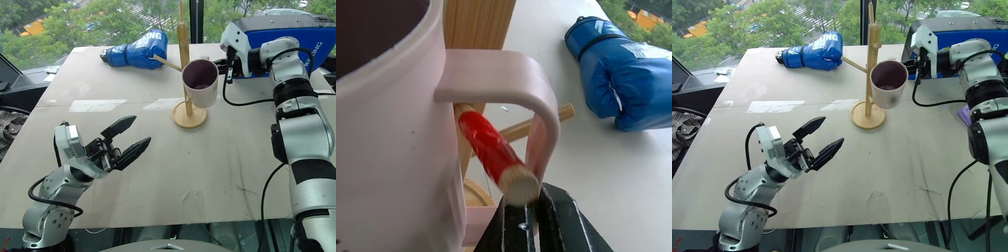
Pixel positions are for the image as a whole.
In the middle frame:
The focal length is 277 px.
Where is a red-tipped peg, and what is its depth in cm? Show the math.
Pixel: (492, 150)
Opposite edges: (464, 109), (529, 201)
Size in pixels = √((529 − 464)² + (201 − 109)²) = 113 px
Real size ≈ 3.3 cm
Depth = focal length × real size / size in pixels = 277 × 3.3 / 113 = 8.1 cm
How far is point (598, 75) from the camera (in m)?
0.38
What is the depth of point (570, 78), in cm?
43.7
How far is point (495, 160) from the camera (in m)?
0.07
